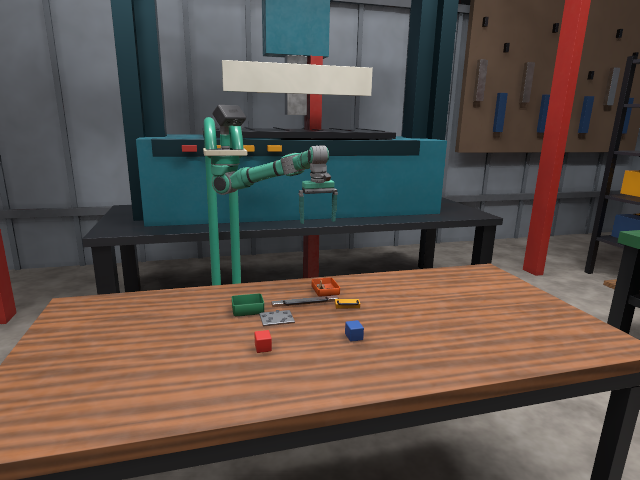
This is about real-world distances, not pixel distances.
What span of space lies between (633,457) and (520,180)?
429.6 centimetres

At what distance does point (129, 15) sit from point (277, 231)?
5.808ft

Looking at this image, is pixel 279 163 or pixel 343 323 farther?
pixel 279 163

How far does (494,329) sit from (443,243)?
4.254m

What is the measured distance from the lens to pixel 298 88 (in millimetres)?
3119

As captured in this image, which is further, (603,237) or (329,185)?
(603,237)

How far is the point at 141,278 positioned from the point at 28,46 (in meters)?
2.389

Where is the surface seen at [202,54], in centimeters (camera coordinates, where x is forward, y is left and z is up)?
(439.4, 120.0, 189.4)

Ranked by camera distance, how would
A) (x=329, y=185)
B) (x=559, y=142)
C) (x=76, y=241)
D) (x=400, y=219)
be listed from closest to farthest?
1. (x=329, y=185)
2. (x=400, y=219)
3. (x=559, y=142)
4. (x=76, y=241)

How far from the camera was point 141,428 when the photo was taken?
3.469ft

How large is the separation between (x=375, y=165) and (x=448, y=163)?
236.0 cm

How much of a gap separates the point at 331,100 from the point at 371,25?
91.3 cm

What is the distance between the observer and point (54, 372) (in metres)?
1.276

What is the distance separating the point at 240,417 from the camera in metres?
1.103

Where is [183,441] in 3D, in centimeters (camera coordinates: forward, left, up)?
(104.7, 33.2, -49.0)

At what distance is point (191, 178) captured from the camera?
3.114m

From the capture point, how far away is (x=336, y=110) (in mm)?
4908

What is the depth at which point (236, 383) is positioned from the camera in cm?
124.1

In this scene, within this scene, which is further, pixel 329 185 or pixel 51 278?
pixel 51 278

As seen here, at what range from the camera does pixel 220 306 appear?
5.695 feet

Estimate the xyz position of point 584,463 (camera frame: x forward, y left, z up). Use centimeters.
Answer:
(208.9, -128.4, -108.5)

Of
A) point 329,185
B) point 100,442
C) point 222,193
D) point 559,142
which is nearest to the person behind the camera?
point 100,442

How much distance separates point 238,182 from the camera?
2.263m
